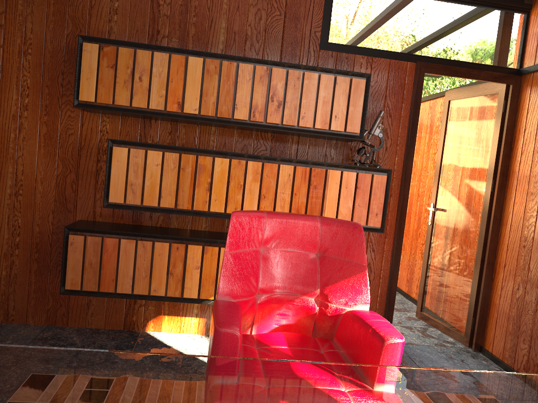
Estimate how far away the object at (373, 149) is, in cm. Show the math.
Edge pixels: (381, 110), (373, 166)
Real size: about 35.0 cm
Size in the image = sqrt((381 - 373)^2 + (166 - 110)^2) = 57 px
Focal length: about 470 px
Distance = focal length * real size / size in the image = 470 * 35.0 / 57 = 288.6 cm
